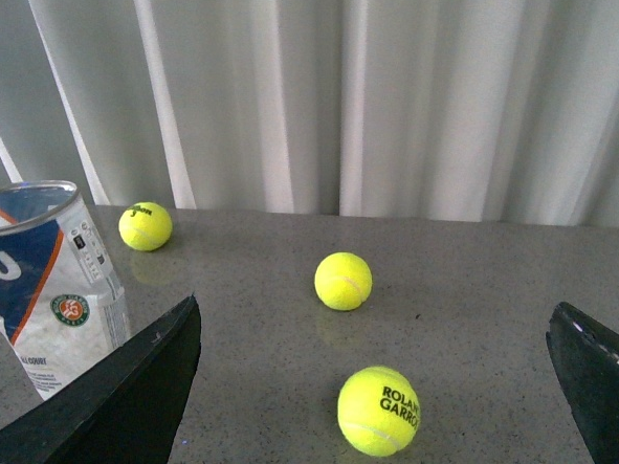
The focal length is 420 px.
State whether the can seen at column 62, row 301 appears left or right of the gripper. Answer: left
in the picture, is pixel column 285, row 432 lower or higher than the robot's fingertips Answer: lower
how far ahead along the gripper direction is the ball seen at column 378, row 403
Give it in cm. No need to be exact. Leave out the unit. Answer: 13
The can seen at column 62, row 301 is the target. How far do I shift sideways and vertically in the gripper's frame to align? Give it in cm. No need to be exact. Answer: left by 18, down by 10
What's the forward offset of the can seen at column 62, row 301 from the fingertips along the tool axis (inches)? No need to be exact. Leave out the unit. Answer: 5
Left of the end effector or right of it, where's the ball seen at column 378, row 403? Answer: right
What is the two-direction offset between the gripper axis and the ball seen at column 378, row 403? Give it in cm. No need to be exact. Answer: right by 3, down by 21
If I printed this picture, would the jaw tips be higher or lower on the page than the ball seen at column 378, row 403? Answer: higher
